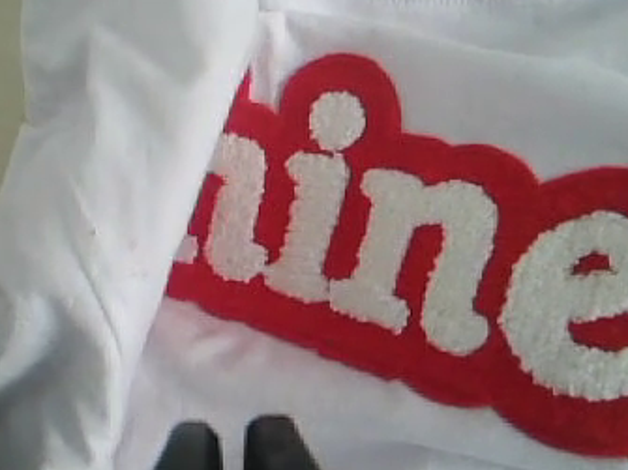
Query: Estimate how far from the lens the point at (366,156) is. Answer in cm. Answer in a sentence.
Result: The range from the camera to the point at (366,156) is 26.7 cm.
Query: With the point at (567,427) as zero, what's the depth of the point at (231,420), in cm? Answer in a sentence.
Result: The depth of the point at (231,420) exceeds that of the point at (567,427) by 3.9 cm.
Query: In this picture, how far from the camera is the point at (199,405), in cm? Answer in a sentence.
Result: The distance from the camera to the point at (199,405) comes out to 27.7 cm.
Query: Measure the straight-line distance from the point at (443,302) to the point at (199,293). Answer in cm. Answer in a sentence.
Result: Taking depth into account, the point at (443,302) and the point at (199,293) are 7.6 cm apart.
Query: In this picture, how far from the camera is the point at (199,293), in cm? Answer in a sentence.
Result: Along the camera's viewing axis, the point at (199,293) is 28.1 cm out.
Query: distance from camera to the point at (364,176), in cm? Answer in a sentence.
Result: By my estimate, the point at (364,176) is 26.6 cm from the camera.
Query: What's the camera depth reading for the point at (443,302), in cm? Tell me briefly.
Result: The depth at the point at (443,302) is 25.0 cm.
